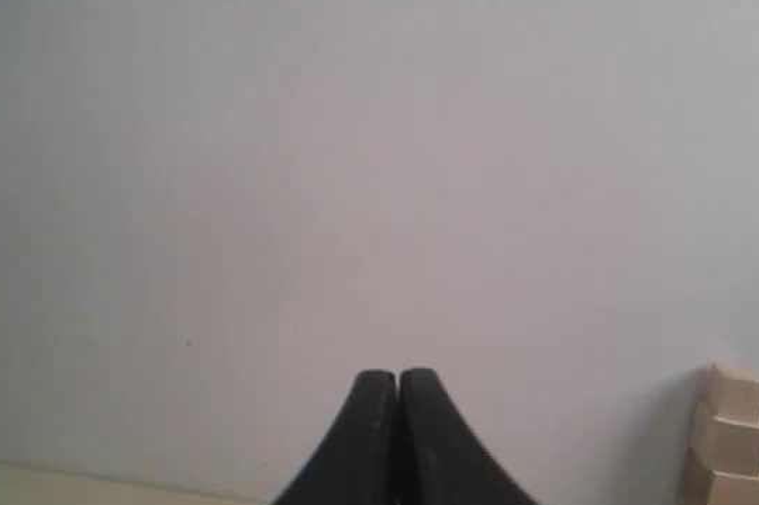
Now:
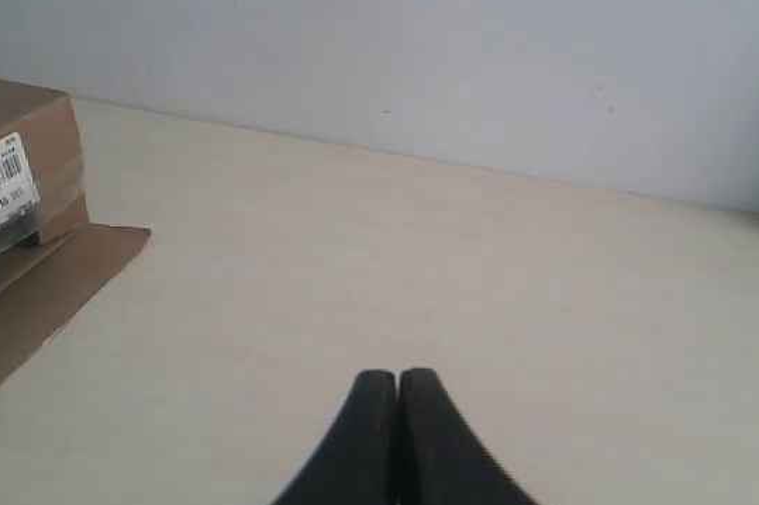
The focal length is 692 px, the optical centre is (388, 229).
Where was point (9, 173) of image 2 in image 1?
out of view
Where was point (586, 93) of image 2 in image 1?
hidden
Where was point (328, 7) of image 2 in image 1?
[213, 375]
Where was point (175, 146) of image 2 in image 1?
out of view
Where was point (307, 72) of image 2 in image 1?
[191, 430]
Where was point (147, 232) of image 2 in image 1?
out of view
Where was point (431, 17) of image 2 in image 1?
[307, 384]
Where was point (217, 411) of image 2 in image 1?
out of view
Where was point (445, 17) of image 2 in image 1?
[320, 384]
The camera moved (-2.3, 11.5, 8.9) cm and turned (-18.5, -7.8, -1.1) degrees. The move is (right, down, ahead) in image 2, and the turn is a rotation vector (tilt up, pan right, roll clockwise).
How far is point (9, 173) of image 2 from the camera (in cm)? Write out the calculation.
In image 1: out of view, so can't triangulate
Depth by eye ≈ 42.6 cm
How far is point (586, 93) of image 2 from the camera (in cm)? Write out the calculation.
In image 1: hidden, so can't triangulate
Depth by eye ≈ 62.9 cm
